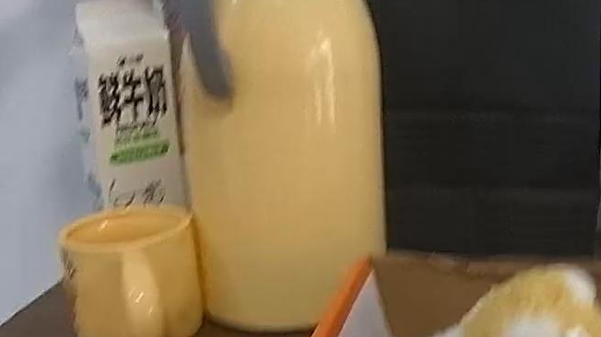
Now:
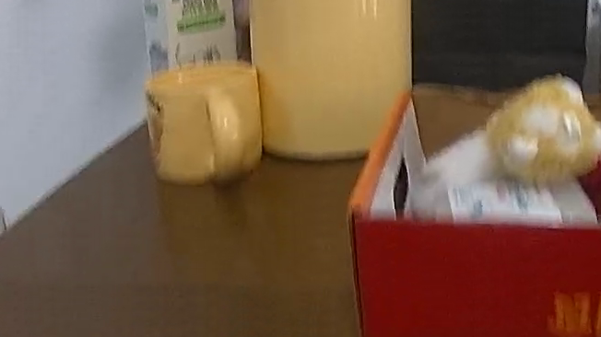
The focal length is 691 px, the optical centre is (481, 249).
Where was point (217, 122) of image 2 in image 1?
[129, 292]
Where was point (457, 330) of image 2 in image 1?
out of view
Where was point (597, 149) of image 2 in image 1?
out of view
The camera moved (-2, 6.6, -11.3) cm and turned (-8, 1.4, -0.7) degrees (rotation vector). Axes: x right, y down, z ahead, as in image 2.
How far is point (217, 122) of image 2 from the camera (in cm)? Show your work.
Same point in image 1: (129, 292)
Lens distortion: too large to triangulate
Depth ≈ 46.5 cm
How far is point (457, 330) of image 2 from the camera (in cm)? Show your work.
Same point in image 1: out of view, so can't triangulate
Depth ≈ 31.3 cm
